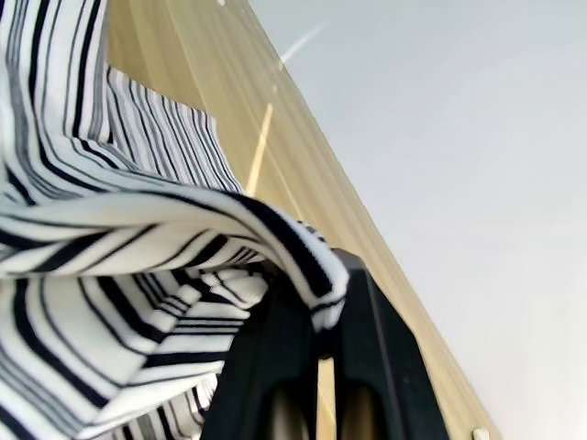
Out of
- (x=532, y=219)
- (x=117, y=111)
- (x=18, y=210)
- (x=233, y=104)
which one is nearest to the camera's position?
(x=18, y=210)

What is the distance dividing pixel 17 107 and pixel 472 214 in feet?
2.22

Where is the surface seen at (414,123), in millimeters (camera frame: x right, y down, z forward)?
(243, -238, 589)

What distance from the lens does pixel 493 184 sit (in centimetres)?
55.9

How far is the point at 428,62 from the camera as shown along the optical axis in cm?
55.5

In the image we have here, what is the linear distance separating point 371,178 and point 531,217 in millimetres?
317

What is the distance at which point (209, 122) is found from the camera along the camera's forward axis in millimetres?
304

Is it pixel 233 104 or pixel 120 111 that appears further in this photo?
pixel 233 104

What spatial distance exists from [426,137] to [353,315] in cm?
62.7

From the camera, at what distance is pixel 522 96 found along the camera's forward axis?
0.51 meters

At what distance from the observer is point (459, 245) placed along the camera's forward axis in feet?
1.98

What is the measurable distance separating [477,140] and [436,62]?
0.17 m

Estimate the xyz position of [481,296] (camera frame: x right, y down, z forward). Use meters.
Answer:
(0.393, 0.130, 0.600)

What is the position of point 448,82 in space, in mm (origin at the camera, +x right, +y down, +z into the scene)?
(296, -305, 551)

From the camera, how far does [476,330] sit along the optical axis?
1.994 ft

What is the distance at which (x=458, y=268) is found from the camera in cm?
61.1

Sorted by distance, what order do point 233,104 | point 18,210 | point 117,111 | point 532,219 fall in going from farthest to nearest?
point 532,219, point 233,104, point 117,111, point 18,210

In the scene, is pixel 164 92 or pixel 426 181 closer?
pixel 164 92

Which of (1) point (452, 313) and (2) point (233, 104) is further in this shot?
(1) point (452, 313)

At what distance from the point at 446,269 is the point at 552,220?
209mm

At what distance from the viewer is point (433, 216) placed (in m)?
0.61

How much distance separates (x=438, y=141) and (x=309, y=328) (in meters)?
0.63

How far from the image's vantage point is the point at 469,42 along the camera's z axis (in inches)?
20.65
